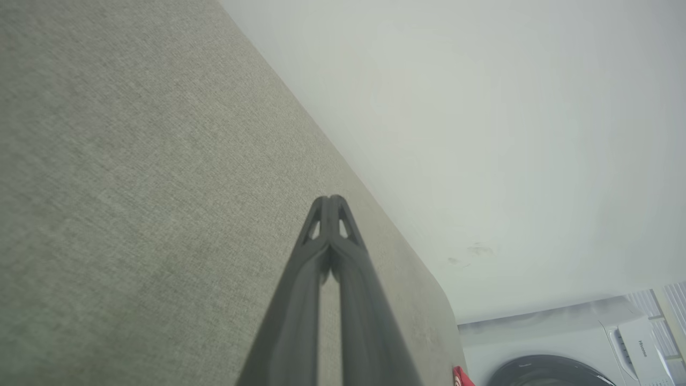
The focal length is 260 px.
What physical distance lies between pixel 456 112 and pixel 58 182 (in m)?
0.619

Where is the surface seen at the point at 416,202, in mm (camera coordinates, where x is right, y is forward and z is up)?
(210, 745, -56)

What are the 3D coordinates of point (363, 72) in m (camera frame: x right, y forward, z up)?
(0.045, 0.540, 0.226)

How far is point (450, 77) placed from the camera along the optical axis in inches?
20.97

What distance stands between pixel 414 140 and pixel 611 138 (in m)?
0.457

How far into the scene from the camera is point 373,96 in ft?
1.868

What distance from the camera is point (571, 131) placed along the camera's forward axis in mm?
584

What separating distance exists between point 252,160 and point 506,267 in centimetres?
97.9

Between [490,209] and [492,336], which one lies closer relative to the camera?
[490,209]

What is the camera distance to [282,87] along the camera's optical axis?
1.226 feet

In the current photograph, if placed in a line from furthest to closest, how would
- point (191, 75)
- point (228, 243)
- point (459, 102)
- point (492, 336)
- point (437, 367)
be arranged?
point (492, 336)
point (459, 102)
point (437, 367)
point (191, 75)
point (228, 243)

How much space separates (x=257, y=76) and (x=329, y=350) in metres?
0.308

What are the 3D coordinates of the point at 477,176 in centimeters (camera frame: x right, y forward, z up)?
(35.1, 67.6, 1.6)

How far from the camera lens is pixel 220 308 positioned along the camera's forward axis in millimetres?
161

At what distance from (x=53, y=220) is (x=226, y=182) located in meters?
0.102

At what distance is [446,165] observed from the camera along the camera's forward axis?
662 millimetres

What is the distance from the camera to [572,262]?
2.826 ft

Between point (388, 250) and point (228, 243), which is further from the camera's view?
point (388, 250)

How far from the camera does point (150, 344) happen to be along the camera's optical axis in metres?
0.126

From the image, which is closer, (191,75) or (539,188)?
(191,75)

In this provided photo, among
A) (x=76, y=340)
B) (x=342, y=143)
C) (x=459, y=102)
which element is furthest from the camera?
(x=342, y=143)

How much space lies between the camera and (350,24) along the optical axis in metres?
0.490

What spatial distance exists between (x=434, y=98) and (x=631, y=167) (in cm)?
55.4
